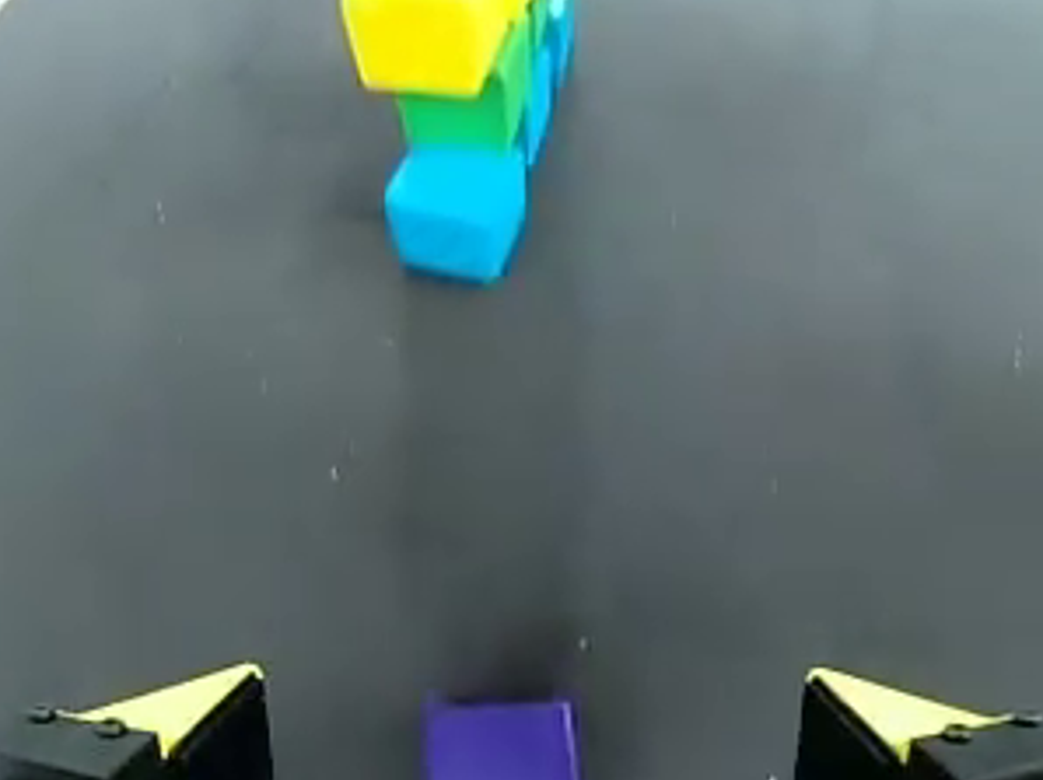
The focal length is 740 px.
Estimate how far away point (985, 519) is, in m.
0.182
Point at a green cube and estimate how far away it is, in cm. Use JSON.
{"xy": [477, 124], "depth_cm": 18.6}
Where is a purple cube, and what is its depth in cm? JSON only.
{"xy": [502, 760], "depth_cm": 13.4}
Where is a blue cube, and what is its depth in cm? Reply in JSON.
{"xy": [453, 201], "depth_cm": 19.0}
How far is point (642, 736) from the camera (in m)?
0.163
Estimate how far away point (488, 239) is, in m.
0.194
